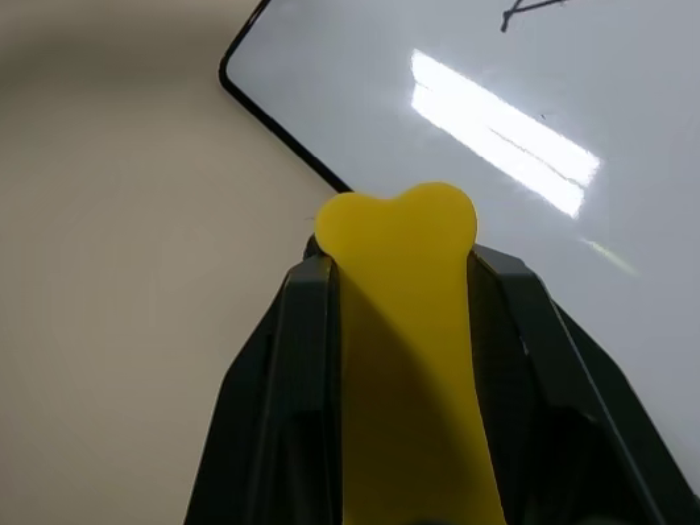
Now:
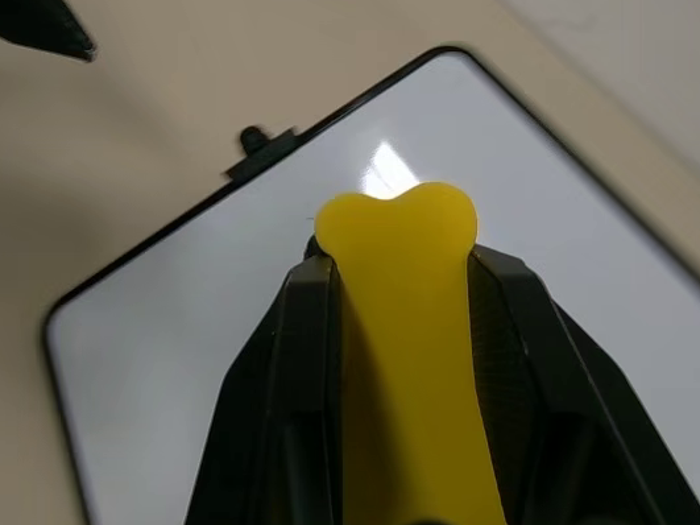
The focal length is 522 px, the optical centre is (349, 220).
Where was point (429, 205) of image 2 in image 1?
moved
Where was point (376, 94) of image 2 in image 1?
out of view
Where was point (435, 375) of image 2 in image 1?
moved
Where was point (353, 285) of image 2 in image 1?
moved
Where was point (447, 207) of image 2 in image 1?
moved
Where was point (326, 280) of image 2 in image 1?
on the gripper
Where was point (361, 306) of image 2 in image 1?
moved
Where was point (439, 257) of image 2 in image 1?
moved
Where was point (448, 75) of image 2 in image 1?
out of view
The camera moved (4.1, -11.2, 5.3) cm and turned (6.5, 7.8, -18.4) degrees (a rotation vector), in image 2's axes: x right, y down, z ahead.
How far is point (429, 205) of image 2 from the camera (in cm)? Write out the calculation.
Same point in image 1: it moved, so can't triangulate
Depth by eye: about 10.2 cm
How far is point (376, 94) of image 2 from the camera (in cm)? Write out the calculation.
Same point in image 1: out of view, so can't triangulate
Depth by eye: about 20.8 cm
